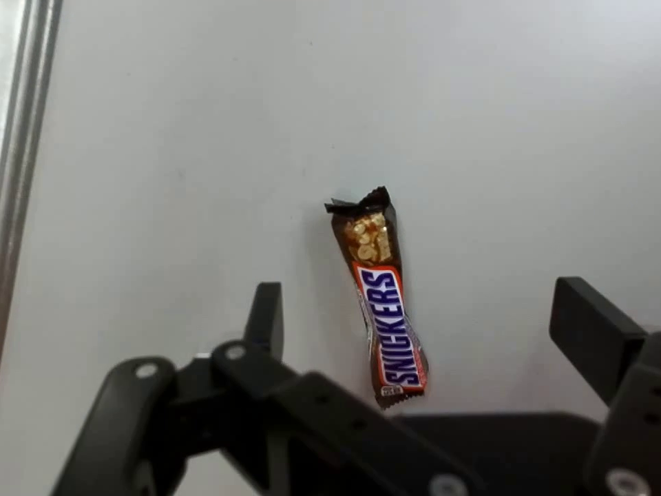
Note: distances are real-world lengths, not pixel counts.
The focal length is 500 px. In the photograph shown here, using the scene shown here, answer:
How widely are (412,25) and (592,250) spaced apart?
6.62 inches

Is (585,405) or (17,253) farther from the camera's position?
(585,405)

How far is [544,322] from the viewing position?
31.2 cm

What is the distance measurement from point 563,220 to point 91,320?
0.271m

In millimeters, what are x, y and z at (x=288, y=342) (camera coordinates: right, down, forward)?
(-25, 55, 293)

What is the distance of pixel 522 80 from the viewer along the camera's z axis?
26.1cm

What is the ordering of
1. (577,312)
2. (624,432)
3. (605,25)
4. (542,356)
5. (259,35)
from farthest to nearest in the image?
(542,356)
(605,25)
(259,35)
(577,312)
(624,432)

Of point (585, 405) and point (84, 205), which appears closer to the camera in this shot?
point (84, 205)

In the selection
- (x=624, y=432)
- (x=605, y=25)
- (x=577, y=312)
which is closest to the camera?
(x=624, y=432)

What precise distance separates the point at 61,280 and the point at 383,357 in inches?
6.99

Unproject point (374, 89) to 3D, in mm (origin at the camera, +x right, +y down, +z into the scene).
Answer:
(22, -80, 253)

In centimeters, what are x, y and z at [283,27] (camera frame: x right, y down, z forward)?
(-2.3, -10.5, 23.8)

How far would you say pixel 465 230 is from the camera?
11.22 inches

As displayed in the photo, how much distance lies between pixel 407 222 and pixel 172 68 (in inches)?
5.66

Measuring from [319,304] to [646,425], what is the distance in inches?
8.43

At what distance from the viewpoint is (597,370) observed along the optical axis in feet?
0.440

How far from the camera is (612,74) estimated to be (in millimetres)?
267

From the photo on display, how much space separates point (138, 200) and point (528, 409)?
0.274 metres

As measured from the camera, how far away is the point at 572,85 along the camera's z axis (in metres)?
0.266

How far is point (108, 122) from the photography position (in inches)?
9.51

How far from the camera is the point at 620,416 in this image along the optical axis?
0.084m

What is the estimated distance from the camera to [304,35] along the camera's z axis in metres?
0.240

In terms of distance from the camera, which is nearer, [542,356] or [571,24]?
[571,24]
